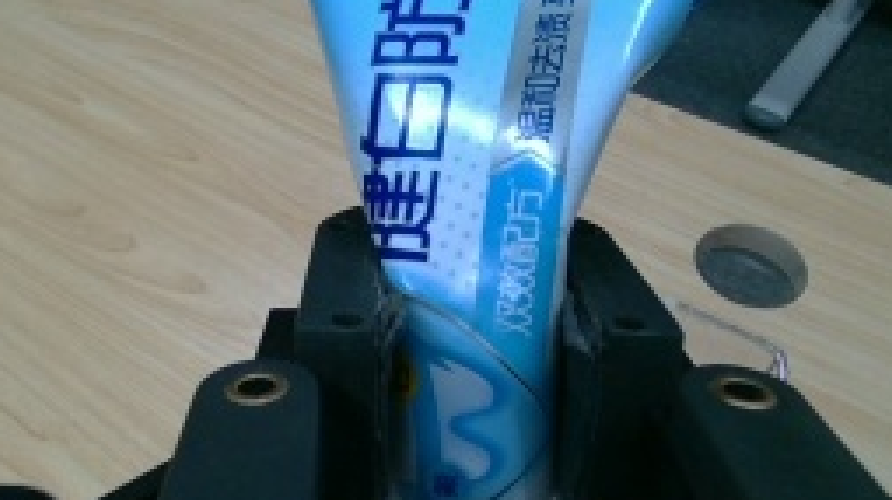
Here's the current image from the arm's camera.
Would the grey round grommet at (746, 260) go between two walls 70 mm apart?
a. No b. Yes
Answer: b. Yes
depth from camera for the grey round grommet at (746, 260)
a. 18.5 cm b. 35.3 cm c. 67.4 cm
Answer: b. 35.3 cm
